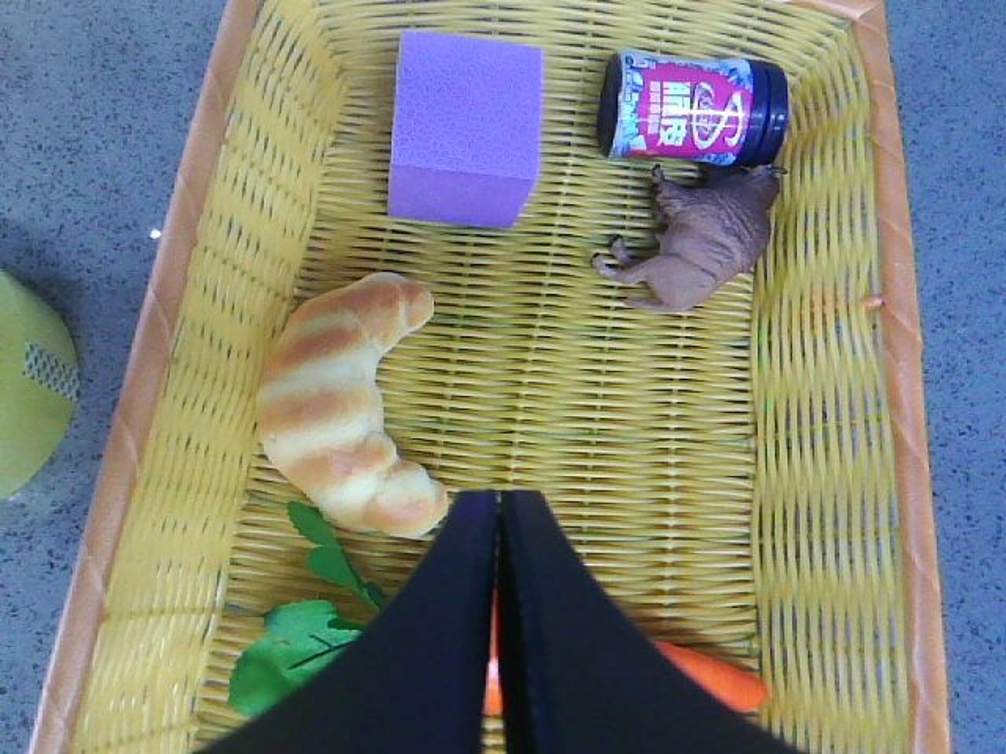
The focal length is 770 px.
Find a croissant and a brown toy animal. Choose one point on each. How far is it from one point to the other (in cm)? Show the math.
Croissant: pixel (319, 404), depth ~ 29.7 cm
Brown toy animal: pixel (714, 236), depth ~ 34.5 cm
Gap across the image ~ 18.0 cm
Depth gap = 34.5 - 29.7 = 4.8 cm
Straight-line distance = sqrt(gap across the image**2 + depth gap**2) = sqrt(18.0**2 + 4.8**2) = 18.6 cm
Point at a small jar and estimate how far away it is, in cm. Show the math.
Position in the image: (717, 110)
Opposite edges: (601, 103), (788, 114)
Apparent span = sqrt((788 - 601)**2 + (114 - 103)**2) = 187 px
Real span ~ 8.4 cm
Distance = focal length * real span / apparent span = 770 * 8.4 / 187 = 34.6 cm
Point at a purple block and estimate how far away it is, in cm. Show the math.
Position in the image: (466, 137)
Opposite edges: (460, 224), (475, 38)
Apparent span = sqrt((475 - 460)**2 + (224 - 38)**2) = 187 px
Real span ~ 7.8 cm
Distance = focal length * real span / apparent span = 770 * 7.8 / 187 = 32.1 cm
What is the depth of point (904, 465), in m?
0.294
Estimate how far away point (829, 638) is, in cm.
29.7
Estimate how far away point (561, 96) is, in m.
0.383
